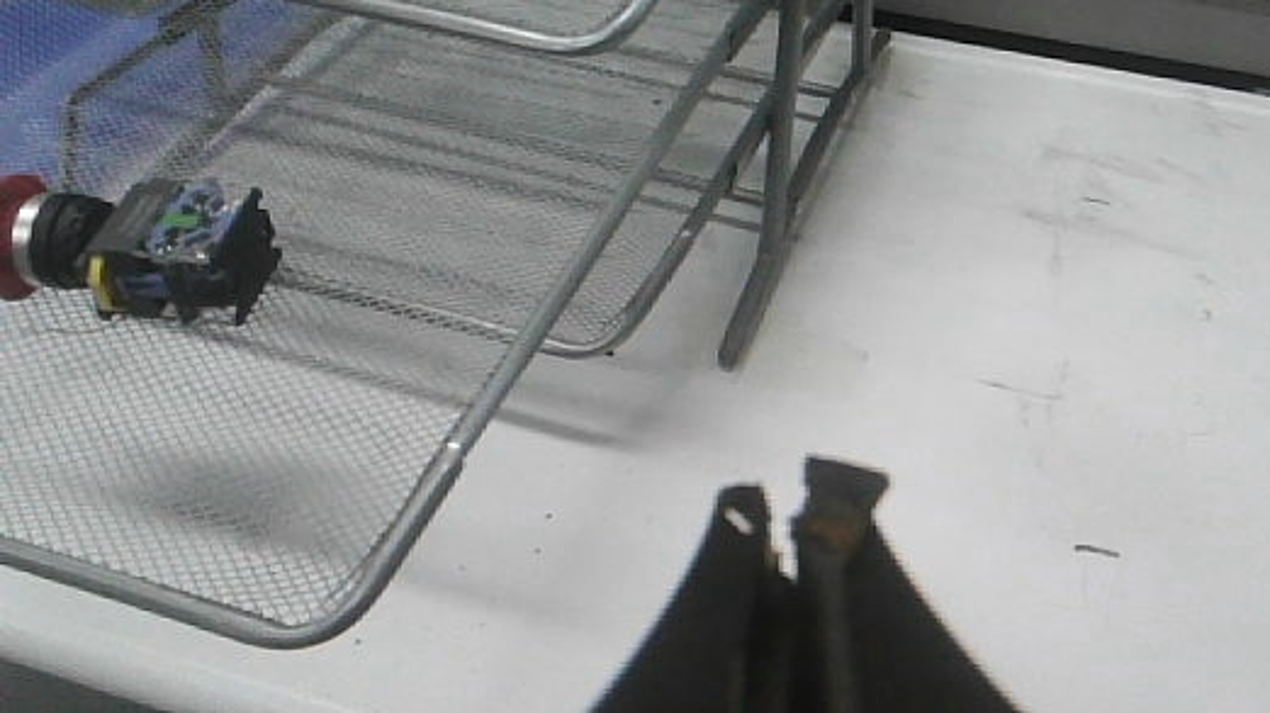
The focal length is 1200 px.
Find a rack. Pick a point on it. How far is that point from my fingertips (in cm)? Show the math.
Where the fingertips would meet: at (801, 573), depth ≈ 11.7 cm
Rack: at (490, 6), depth ≈ 37.5 cm
Forward = object depth - fingertip depth = 37.5 - 11.7 = 25.8 cm
Right of the fingertips ≈ -9.1 cm
Down from the fingertips ≈ -10.7 cm
Distance = √(forward² + right² + down²) = √(25.8² + (-9.1)² + (-10.7)²) = 29.4 cm
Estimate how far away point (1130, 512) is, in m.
0.433
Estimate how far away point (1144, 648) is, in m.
0.388
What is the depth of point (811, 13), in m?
0.558
